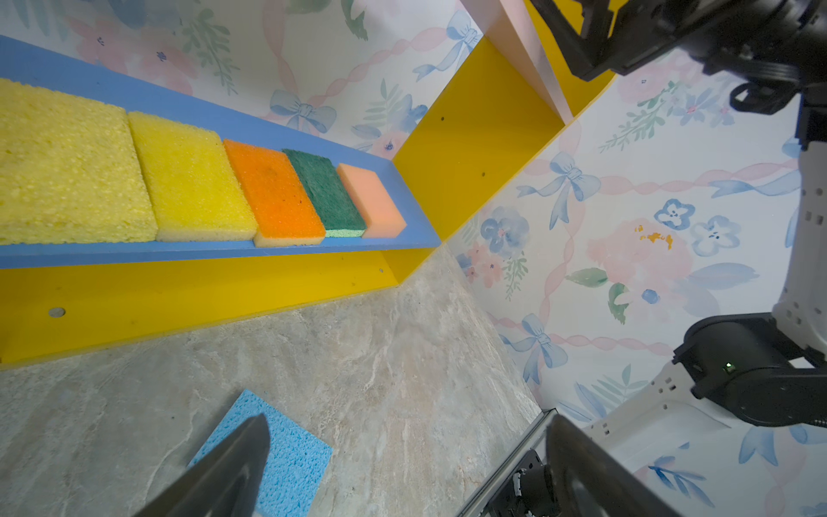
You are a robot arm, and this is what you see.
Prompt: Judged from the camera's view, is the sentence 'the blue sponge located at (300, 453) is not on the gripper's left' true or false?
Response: false

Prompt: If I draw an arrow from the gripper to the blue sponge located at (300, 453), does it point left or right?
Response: left

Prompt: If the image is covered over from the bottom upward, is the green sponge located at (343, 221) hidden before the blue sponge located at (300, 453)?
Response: no

